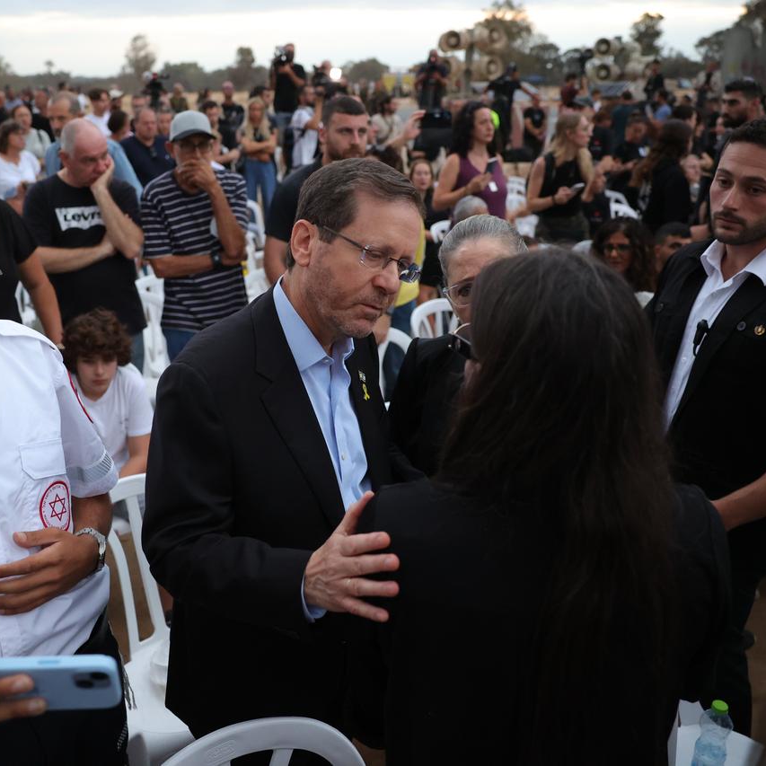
**From the camera's point of view, which is nearer: the light blue smartphone or the man in dark suit at (281, 462)?**
The light blue smartphone is the nearer one.

**how far is it the light blue smartphone at (54, 678) to the man in dark suit at (281, 462)**
They're about 0.428 m apart.

